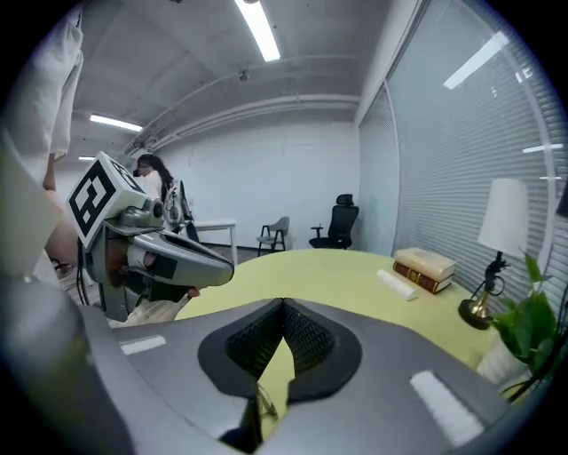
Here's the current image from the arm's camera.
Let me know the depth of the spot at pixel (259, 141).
246.5 centimeters
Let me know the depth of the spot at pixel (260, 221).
273.5 centimeters
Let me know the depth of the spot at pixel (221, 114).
193.6 centimeters
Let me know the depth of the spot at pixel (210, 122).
209.2 centimeters
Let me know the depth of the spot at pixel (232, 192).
275.9 centimeters
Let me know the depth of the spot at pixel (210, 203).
291.4 centimeters
